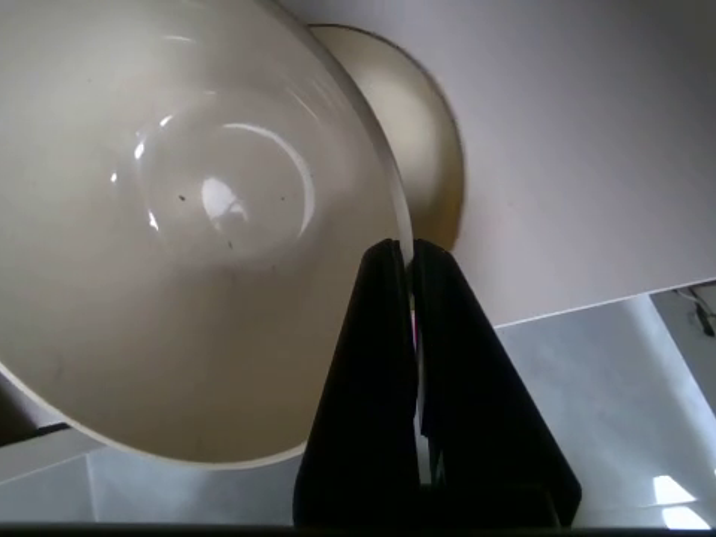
- how far away is the surface at (406, 78) from the camera in this shot
(in cm)
= 21.7
- how far past the surface at (431, 60) is the surface at (598, 427), depth-wise
(in cm)
= 30.4
- Can you estimate how far the surface at (228, 287) is from the surface at (91, 264), in cm?
= 5.0
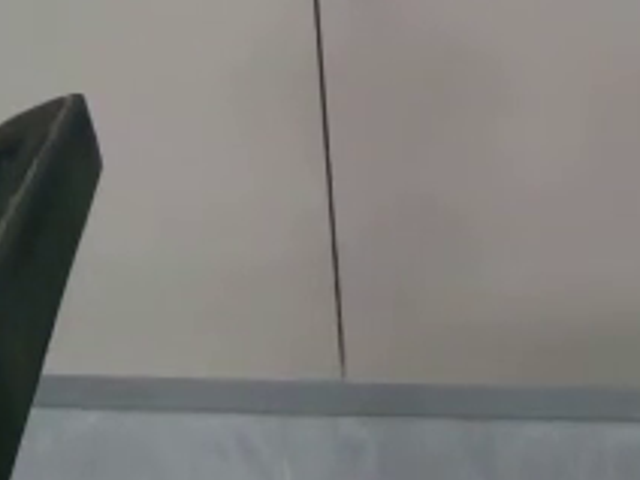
- how far away is the surface at (173, 188) from the camera in this shot
(in cm)
= 63.0
- how far past the surface at (390, 52) is the surface at (309, 345), depth-wise
(in cm)
= 17.4
- Can you estimate how far the surface at (348, 95) is from the surface at (327, 442), in cm?
= 35.8
